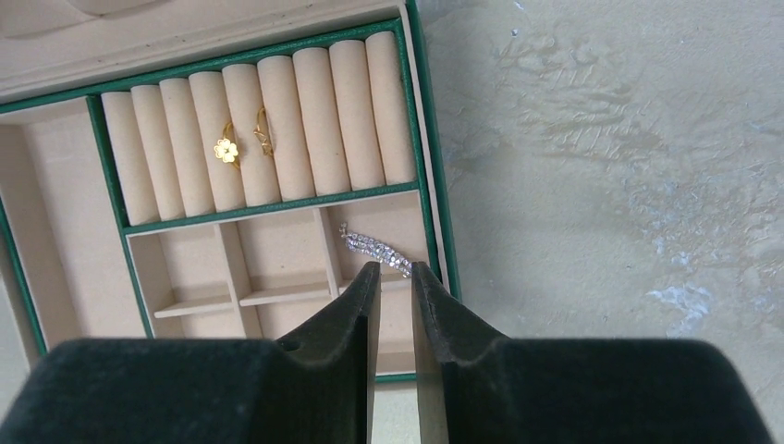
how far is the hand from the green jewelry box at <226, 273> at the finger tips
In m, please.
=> 0.090
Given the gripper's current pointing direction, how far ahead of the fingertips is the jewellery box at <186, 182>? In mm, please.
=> 51
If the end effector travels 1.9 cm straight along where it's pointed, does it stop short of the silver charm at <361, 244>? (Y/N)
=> Y.
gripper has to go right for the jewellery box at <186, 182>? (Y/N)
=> N.
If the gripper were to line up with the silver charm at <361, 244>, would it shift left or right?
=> left
